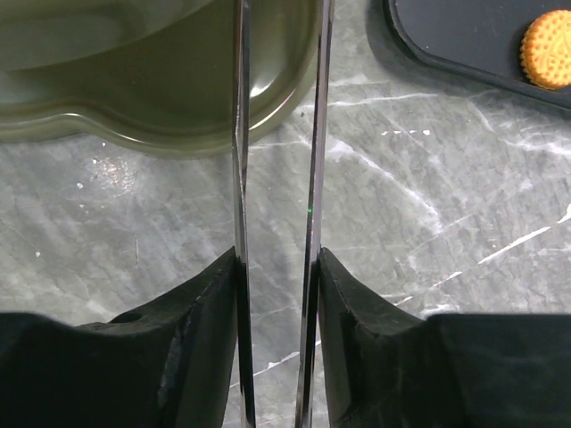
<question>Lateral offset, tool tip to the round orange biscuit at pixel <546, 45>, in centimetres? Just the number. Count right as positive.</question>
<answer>+16.6</answer>
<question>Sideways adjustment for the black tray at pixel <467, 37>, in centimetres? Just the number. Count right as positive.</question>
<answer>+11.6</answer>
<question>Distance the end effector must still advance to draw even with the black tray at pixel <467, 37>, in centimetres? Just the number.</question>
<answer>14.8</answer>
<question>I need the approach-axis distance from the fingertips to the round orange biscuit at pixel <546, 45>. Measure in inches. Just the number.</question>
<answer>5.7</answer>
